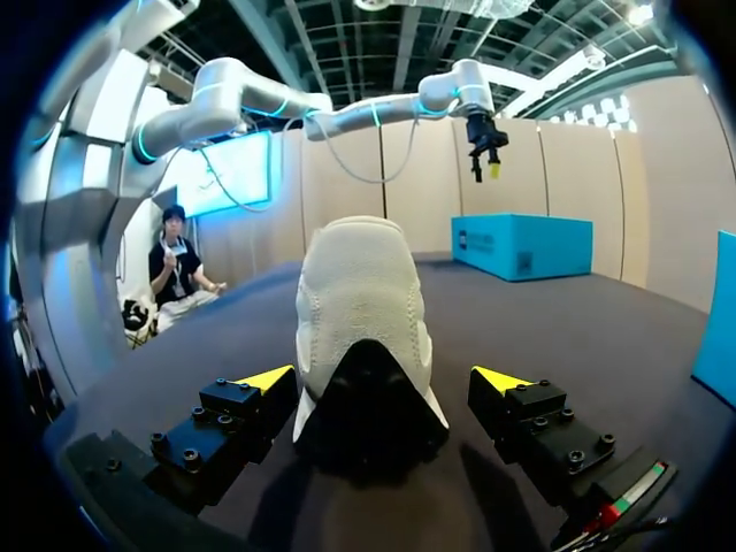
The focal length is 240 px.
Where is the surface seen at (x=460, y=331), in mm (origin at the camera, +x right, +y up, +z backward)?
(88, -56, -266)

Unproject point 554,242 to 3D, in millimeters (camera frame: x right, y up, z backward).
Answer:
(387, 93, -444)

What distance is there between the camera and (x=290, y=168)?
1.810 meters

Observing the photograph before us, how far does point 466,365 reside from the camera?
0.651ft

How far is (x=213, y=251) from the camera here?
6.071ft

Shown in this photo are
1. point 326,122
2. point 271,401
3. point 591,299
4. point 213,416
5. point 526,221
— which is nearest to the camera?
point 213,416

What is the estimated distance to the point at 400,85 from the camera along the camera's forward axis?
3844 mm

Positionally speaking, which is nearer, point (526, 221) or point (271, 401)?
point (271, 401)

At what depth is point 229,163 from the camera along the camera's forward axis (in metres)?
1.619

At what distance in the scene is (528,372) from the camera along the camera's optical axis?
172 mm

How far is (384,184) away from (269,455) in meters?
1.755

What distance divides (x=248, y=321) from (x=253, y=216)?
6.198ft

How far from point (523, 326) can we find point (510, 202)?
1.884m

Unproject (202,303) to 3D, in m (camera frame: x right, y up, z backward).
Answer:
(-1.358, -0.151, -1.445)

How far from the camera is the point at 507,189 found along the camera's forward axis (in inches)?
68.28

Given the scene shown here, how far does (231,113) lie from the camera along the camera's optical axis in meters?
0.334

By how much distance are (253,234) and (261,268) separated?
314mm

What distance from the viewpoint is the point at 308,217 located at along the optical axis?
1893mm

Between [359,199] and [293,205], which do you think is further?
[293,205]

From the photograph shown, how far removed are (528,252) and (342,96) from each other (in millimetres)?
5544

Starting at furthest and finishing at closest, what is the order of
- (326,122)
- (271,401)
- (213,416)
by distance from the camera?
(326,122)
(271,401)
(213,416)

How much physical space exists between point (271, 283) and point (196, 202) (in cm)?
191.5

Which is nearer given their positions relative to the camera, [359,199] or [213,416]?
[213,416]
